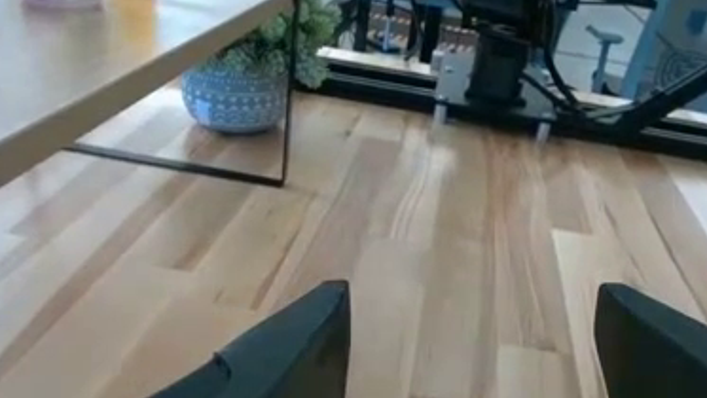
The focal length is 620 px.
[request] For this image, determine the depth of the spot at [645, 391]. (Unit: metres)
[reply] 0.083 metres
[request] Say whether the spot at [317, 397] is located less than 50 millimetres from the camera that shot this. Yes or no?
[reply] No
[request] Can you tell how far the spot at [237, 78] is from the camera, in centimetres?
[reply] 50.8 centimetres
